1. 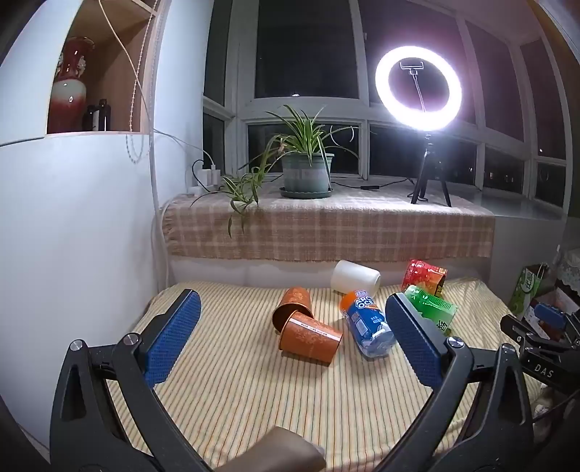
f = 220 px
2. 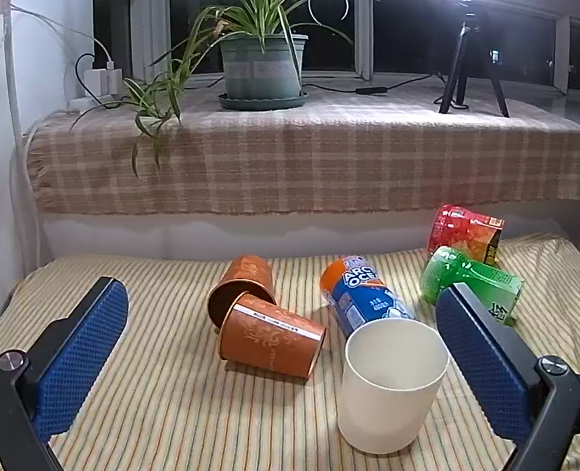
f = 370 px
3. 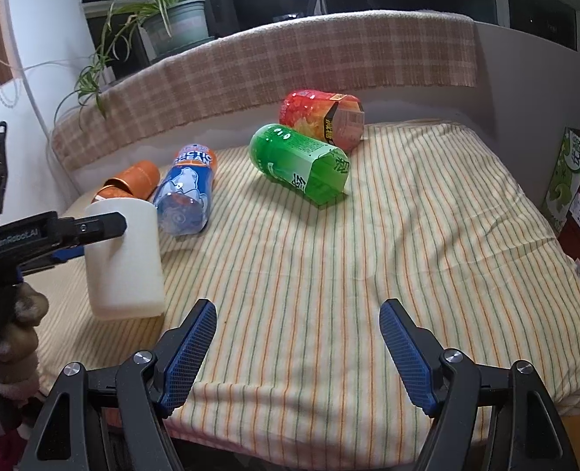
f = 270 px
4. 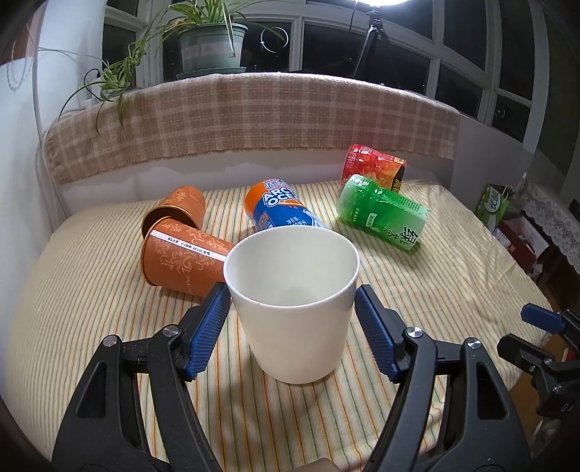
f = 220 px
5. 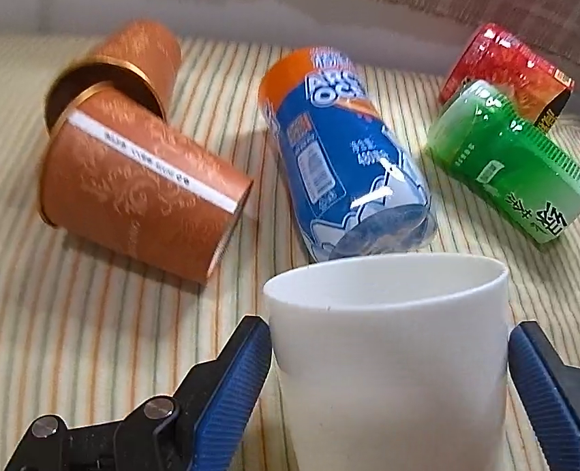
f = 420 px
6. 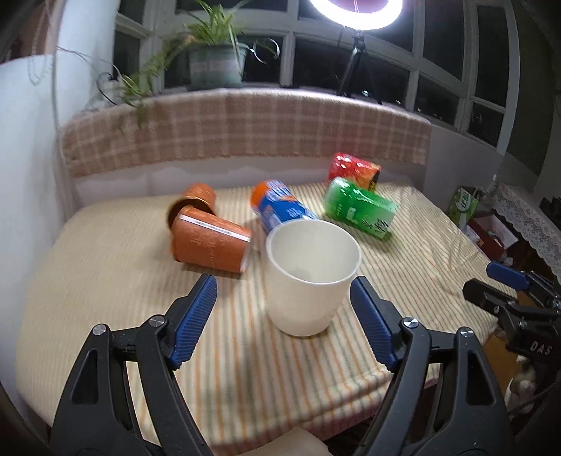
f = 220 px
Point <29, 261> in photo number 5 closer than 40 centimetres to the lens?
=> Yes
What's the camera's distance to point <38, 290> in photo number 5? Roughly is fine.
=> 18 centimetres
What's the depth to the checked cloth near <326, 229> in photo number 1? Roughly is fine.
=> 50 centimetres
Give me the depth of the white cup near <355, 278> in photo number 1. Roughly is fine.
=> 45 centimetres
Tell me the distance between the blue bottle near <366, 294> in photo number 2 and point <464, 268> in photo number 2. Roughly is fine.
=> 13 centimetres
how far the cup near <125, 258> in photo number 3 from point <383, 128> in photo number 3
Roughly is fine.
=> 38 centimetres
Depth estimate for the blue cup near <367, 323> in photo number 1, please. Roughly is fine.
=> 31 centimetres
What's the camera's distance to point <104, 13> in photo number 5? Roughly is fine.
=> 32 centimetres
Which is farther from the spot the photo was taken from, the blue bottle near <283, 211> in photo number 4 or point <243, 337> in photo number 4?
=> The blue bottle near <283, 211> in photo number 4
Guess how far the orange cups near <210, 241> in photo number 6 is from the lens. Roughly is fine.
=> 22 centimetres
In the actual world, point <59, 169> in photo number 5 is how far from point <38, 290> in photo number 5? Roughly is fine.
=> 7 centimetres
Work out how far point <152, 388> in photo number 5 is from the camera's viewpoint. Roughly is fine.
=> 17 centimetres
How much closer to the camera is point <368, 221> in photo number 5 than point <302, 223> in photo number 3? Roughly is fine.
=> 9 centimetres
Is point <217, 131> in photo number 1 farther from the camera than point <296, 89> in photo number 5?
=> Yes
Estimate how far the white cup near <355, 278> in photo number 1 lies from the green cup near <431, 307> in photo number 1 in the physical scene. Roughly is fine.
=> 17 centimetres
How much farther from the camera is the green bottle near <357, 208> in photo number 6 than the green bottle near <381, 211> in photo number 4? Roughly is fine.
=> 6 centimetres
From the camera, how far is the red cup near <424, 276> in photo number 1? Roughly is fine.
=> 41 centimetres
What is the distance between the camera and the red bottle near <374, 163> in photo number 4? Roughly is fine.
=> 32 centimetres
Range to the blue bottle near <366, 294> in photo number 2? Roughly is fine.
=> 36 centimetres
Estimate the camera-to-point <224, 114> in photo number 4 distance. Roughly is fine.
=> 31 centimetres
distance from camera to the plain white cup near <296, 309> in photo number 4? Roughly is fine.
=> 9 centimetres
